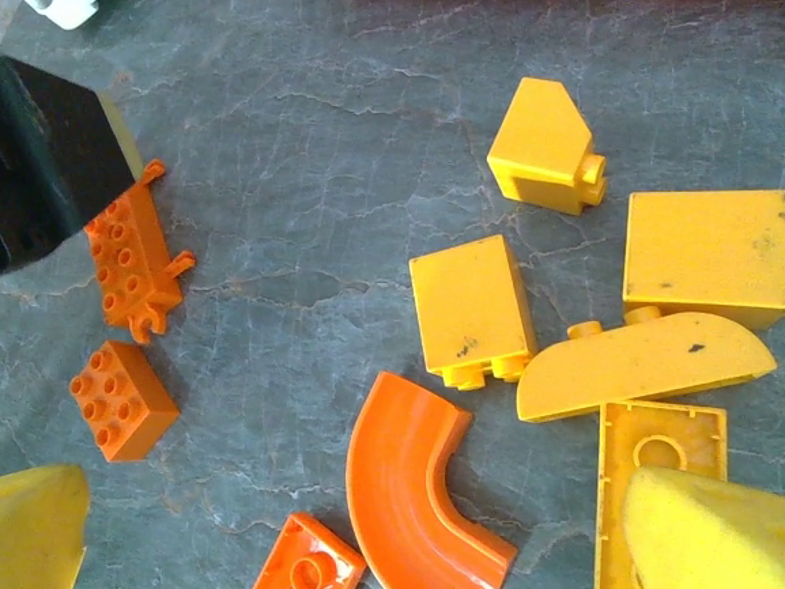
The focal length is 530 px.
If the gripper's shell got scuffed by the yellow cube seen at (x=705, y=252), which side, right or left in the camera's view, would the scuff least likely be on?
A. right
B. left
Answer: B. left
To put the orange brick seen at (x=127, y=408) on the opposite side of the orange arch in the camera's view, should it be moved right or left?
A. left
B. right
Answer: B. right
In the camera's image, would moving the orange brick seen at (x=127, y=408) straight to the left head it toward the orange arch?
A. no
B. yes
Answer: A. no
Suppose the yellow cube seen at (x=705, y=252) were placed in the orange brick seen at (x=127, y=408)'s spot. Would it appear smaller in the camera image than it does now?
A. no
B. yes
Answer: B. yes
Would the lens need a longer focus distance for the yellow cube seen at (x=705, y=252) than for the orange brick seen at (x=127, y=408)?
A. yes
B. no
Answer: B. no
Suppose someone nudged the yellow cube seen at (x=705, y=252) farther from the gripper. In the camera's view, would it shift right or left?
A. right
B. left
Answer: A. right
